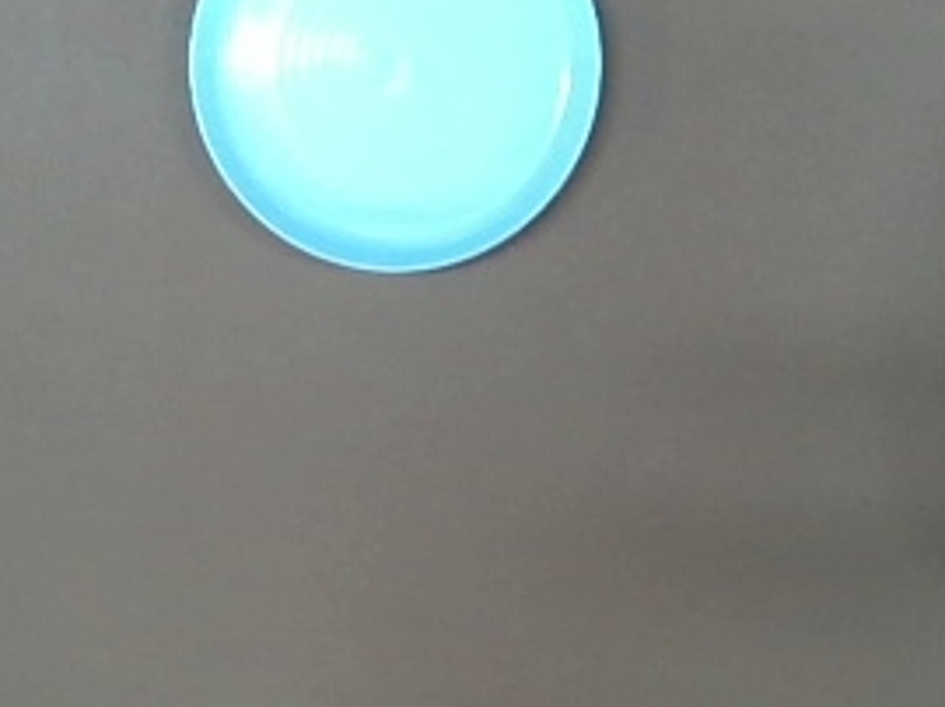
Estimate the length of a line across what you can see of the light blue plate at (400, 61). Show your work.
Real size ≈ 18.4 cm
Edge pixels: (190, 63), (600, 63)
Apparent size = 600 - 190 = 410 px
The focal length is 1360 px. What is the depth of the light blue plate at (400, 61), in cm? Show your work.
Distance from the camera = focal length * real size / apparent size = 1360 * 18.4 / 410 = 61.0 cm
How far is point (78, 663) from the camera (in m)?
0.67
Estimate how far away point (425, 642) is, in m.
0.66
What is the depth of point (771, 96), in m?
0.62
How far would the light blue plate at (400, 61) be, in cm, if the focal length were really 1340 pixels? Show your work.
Distance from the camera = focal length * real size / apparent size = 1340 * 18.4 / 410 = 60.1 cm
